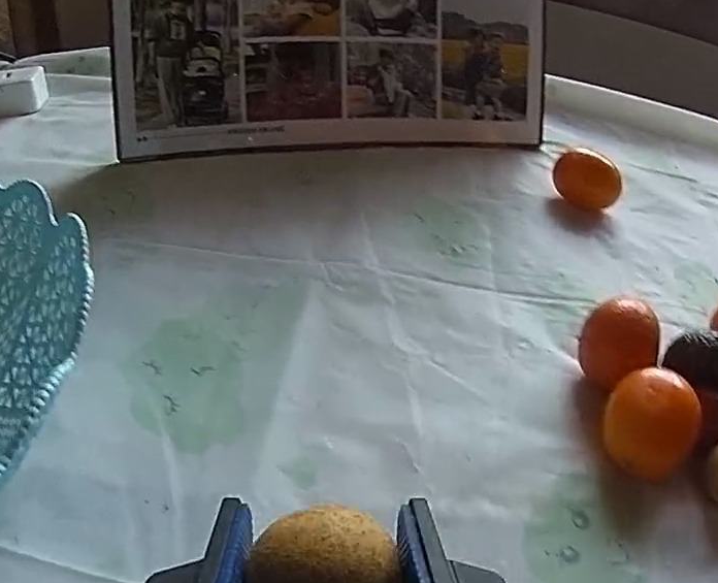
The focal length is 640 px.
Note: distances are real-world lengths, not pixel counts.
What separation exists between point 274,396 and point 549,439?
4.10 inches

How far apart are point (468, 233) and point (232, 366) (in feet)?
0.513

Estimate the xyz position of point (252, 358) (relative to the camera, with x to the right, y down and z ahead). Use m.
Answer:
(-0.042, 0.026, 0.246)

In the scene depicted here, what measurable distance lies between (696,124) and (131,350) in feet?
1.656

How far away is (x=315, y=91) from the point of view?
39.7 cm

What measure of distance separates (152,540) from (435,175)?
0.925 feet

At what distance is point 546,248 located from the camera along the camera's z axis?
33.4cm

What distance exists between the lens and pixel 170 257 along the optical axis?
29.8cm

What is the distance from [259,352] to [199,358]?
2.4 cm

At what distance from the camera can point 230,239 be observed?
314mm

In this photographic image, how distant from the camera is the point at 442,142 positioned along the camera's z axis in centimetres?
42.9

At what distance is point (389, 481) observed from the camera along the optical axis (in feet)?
0.674

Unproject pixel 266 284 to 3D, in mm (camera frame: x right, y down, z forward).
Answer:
(-42, -4, 286)

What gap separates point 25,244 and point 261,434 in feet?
0.410

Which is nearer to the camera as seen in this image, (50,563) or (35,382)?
(50,563)

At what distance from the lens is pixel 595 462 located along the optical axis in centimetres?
21.8

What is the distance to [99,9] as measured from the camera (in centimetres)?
73.1

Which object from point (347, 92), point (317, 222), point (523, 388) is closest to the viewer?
point (523, 388)

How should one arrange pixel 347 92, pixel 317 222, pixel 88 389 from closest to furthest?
1. pixel 88 389
2. pixel 317 222
3. pixel 347 92

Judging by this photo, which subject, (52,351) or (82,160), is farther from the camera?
(82,160)

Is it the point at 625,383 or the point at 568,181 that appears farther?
the point at 568,181

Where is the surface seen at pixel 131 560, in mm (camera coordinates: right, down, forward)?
(-69, 81, 171)

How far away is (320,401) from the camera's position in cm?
23.1
